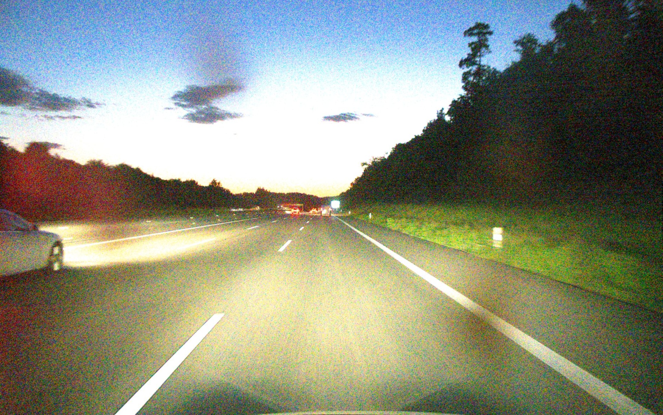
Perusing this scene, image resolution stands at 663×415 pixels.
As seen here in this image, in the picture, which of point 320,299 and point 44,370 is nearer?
point 44,370

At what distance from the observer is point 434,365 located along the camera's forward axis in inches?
217

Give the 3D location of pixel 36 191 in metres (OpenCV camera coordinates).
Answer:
(-36.12, -1.82, 68.65)

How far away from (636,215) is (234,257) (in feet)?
43.6

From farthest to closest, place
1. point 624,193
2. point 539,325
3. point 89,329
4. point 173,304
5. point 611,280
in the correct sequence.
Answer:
1. point 624,193
2. point 611,280
3. point 173,304
4. point 539,325
5. point 89,329

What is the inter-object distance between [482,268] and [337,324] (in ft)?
28.1

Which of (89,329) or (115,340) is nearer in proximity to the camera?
(115,340)

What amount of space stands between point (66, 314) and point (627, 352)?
7.05m

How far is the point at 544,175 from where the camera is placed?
33.8 metres

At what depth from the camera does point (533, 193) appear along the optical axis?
105 feet

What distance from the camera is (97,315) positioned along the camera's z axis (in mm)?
7684

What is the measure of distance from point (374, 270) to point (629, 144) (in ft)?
51.9

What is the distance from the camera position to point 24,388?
15.3 ft

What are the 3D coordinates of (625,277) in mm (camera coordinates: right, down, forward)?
(5806, 1313, 10973)

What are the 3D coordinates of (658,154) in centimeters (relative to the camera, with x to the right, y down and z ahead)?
(1348, -209, 2286)

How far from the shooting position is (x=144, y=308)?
329 inches

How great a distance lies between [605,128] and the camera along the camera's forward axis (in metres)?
24.5

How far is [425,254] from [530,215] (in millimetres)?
10547

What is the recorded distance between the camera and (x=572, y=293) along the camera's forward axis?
34.5 feet

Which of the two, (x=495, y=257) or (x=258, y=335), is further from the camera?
(x=495, y=257)

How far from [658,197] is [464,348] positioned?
16152 mm

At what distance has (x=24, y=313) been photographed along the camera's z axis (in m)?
7.89

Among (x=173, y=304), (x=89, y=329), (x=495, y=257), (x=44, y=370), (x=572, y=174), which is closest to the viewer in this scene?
(x=44, y=370)
